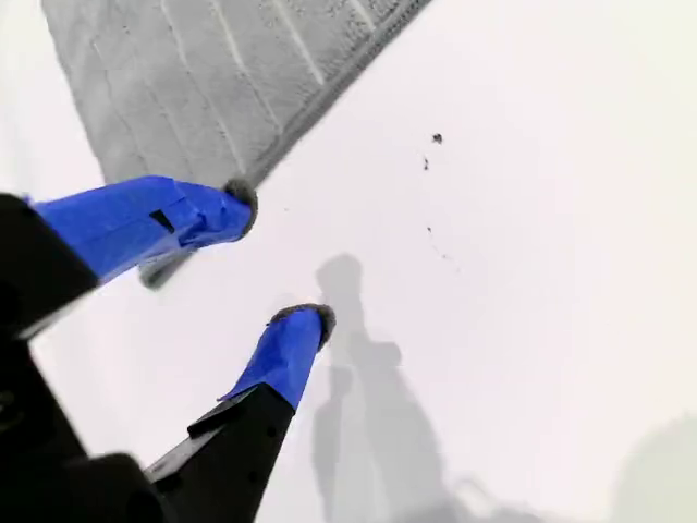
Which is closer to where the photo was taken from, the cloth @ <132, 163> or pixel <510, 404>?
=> pixel <510, 404>
